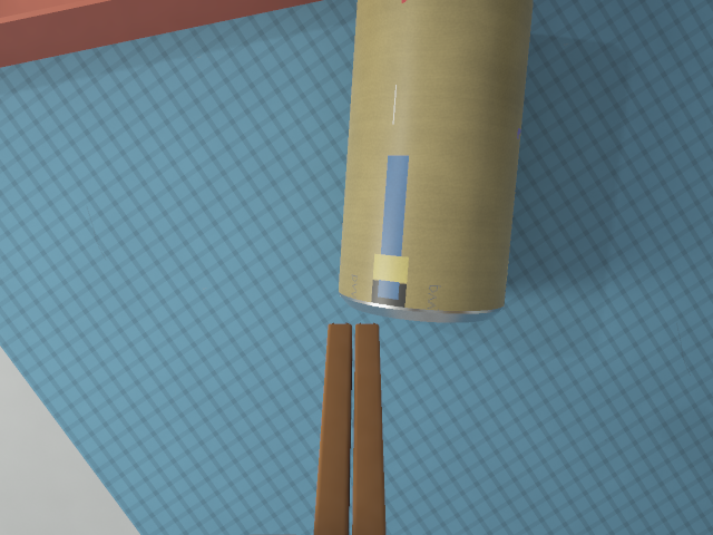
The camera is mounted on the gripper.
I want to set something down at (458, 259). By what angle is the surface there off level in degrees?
13
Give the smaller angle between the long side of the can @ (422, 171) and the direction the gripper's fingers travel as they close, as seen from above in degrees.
86
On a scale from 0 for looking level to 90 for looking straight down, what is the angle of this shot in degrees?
84
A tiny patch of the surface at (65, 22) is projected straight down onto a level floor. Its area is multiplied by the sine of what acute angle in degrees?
0
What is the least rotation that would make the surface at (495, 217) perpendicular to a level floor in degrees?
50
